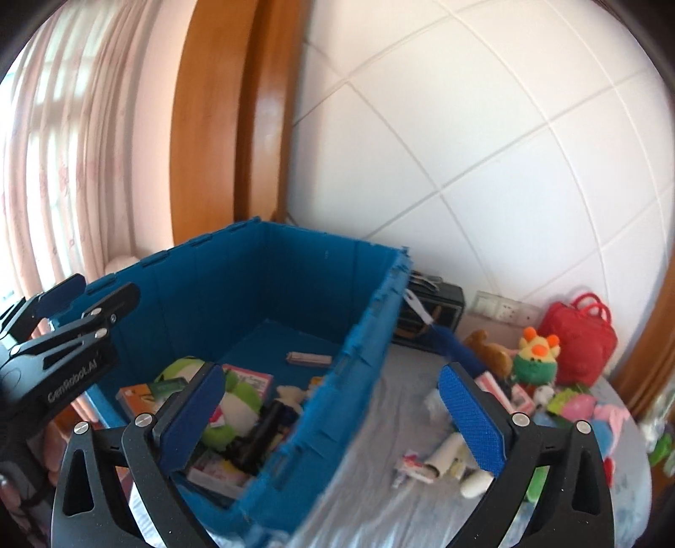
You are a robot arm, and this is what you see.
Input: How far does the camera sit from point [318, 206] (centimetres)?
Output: 72.4 centimeters.
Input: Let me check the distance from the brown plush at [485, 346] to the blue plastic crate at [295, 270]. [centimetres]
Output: 50.7 centimeters.
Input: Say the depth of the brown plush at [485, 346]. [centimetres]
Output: 54.0 centimeters.
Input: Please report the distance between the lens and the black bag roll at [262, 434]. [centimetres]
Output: 34.2 centimeters.
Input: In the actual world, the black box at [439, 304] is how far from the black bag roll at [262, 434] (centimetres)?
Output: 49.1 centimeters.
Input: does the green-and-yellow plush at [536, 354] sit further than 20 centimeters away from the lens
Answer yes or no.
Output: Yes.
